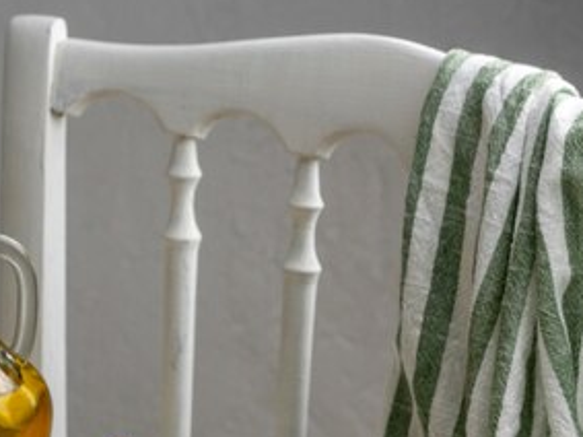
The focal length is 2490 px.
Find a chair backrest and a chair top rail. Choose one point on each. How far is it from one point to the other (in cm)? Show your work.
Chair backrest: pixel (188, 112), depth ≈ 173.2 cm
Chair top rail: pixel (262, 83), depth ≈ 169.1 cm
Difference in the image plane ≈ 5.3 cm
Depth difference = 173.2 - 169.1 = 4.1 cm
Straight-line distance = √(difference in the image plane² + depth difference²) = √(5.3² + 4.1²) = 6.7 cm
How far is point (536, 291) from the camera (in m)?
1.523
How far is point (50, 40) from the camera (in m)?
1.778
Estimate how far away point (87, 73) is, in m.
1.775
